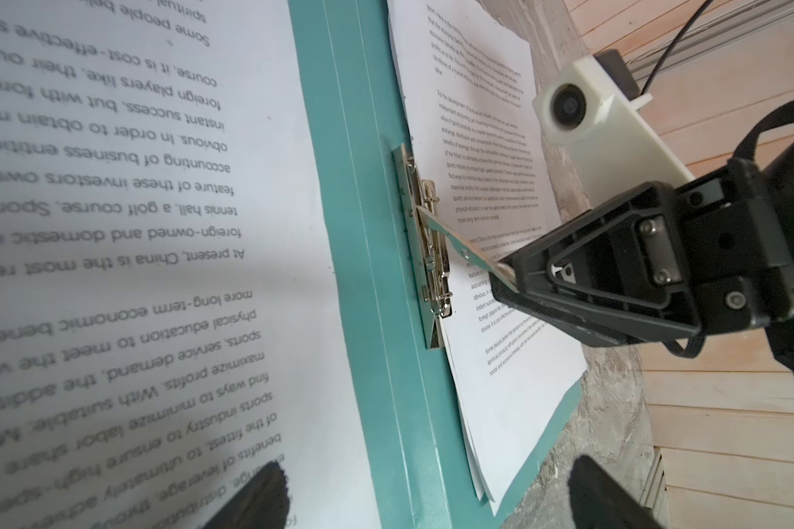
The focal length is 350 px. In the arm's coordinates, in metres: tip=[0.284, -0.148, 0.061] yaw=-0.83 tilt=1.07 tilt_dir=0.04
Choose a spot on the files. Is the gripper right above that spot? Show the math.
Files: at (102, 201)
Where the gripper would land: (320, 457)
Error right in the image ~ -0.071 m
Error up in the image ~ 0.066 m
Image right, in the arm's axes = (cos(yaw), sin(yaw)) = (cos(-0.83), sin(-0.83)) = (0.675, -0.738)
Image up, in the arm's axes = (-sin(yaw), cos(yaw)) = (0.738, 0.675)
Move = error right * image right + error up * image up = -0.071 * (0.675, -0.738) + 0.066 * (0.738, 0.675) = (0.001, 0.097) m
Target = tip + move = (0.284, -0.148) + (0.001, 0.097) = (0.285, -0.051) m
Distance to move = sqrt(0.001**2 + 0.097**2) = 0.097 m
Lined up (within 0.02 m)? 0.097 >= 0.02, so no
